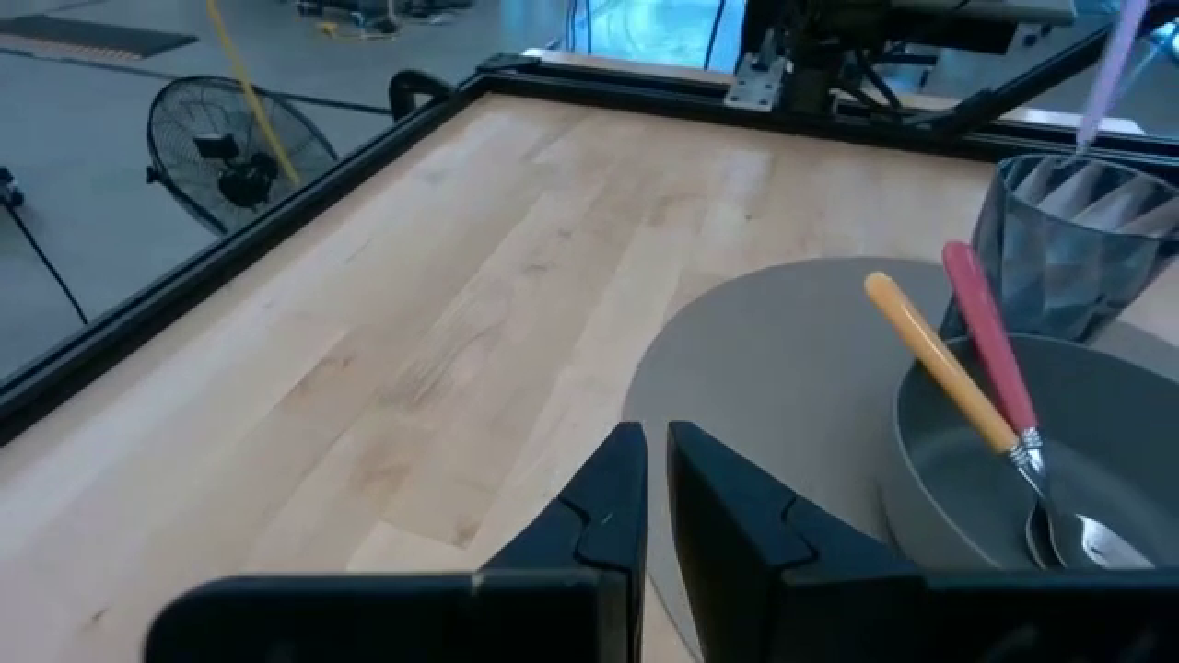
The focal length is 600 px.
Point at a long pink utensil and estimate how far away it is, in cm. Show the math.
Location: (968, 279)
Opposite edges: (953, 242), (1041, 469)
Size in the image = sqrt((1041 - 953)**2 + (469 - 242)**2) = 243 px
Real size ~ 11.4 cm
Depth = focal length * real size / size in the image = 600 * 11.4 / 243 = 28.1 cm
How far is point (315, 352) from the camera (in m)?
0.370
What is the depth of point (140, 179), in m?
2.456
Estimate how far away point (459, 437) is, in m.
0.319
